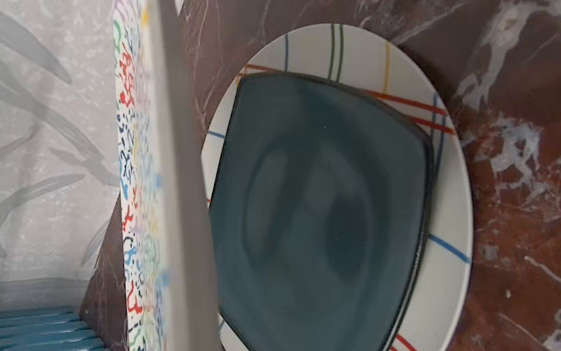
The spot at pixel (548, 314) is how far from the camera? I need it in mm. Reply in plain English.
224 millimetres.
Quick one: the spot at pixel (237, 322) or the spot at pixel (488, 24), which is farther out from the camera? Reply in plain English.
the spot at pixel (237, 322)
Give the depth of the spot at pixel (545, 249) relative to the camera. I need it in mm. Reply in plain English.
The camera is 227 millimetres from the spot at pixel (545, 249).
Tell me how far into the scene the spot at pixel (448, 285) sits, measured from the camera. I need it in mm. Reply in plain English.
Close to 245 millimetres.
Tell me how far into the scene the spot at pixel (457, 265) sits, measured from the camera. I need it in mm. Reply in plain English.
Roughly 242 millimetres from the viewpoint.
What's the z-distance of the spot at pixel (264, 190) from the camera? I need it in mm. Reply in plain English.
Roughly 326 millimetres from the viewpoint.
How far would I have to move to get from the spot at pixel (548, 314) to the spot at pixel (488, 24) in a straight line? I need it in mm. Reply in plain English.
I'd say 131 millimetres.
